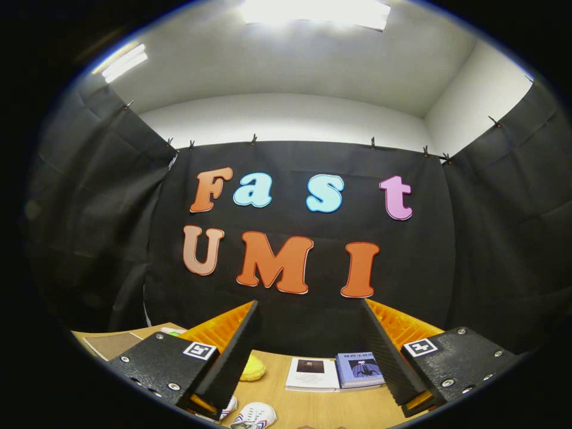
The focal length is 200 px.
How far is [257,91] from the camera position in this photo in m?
2.162

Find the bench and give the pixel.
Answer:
[310, 408]

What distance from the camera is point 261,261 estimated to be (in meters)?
0.928

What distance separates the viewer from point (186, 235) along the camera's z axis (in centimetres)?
109.9

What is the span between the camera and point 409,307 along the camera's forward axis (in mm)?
672

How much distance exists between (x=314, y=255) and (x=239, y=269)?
0.393m

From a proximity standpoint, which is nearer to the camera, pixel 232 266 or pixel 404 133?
pixel 232 266

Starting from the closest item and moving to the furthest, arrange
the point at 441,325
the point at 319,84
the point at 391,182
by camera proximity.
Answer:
the point at 441,325, the point at 391,182, the point at 319,84

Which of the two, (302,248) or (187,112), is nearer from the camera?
(302,248)

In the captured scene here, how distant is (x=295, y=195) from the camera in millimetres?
1043

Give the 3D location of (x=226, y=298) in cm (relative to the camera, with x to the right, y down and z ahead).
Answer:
(-32.4, 49.2, 89.7)

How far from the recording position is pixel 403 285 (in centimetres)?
72.9

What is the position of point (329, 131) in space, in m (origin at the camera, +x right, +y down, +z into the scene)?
(0.404, -0.949, 1.755)

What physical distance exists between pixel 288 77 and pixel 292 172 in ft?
5.942

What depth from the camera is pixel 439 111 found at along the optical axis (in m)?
1.399

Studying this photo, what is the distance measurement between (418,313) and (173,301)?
1357 millimetres

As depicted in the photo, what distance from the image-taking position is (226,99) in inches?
88.32

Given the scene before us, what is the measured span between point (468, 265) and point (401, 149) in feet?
2.977
